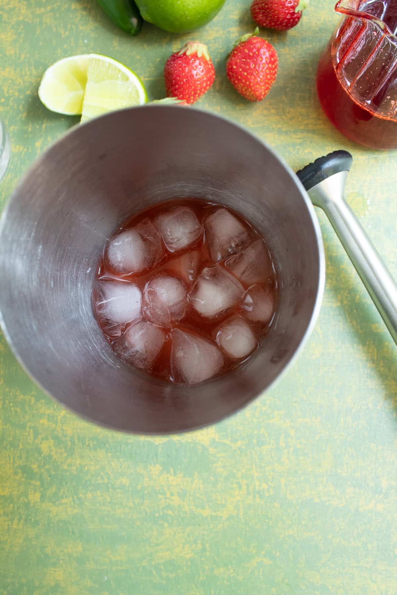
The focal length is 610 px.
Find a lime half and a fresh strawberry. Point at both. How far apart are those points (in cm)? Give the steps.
Lime half: pixel (90, 87), depth: about 31.5 cm
Fresh strawberry: pixel (252, 66), depth: about 30.7 cm
Offset across the image: about 8.4 cm
Depth offset = 31.5 - 30.7 = 0.8 cm
Straight-line distance = sqrt(offset across the image^2 + depth offset^2) = sqrt(8.4^2 + 0.8^2) = 8.4 cm
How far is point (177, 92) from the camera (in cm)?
31.5
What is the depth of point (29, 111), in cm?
33.2
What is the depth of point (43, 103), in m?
0.322
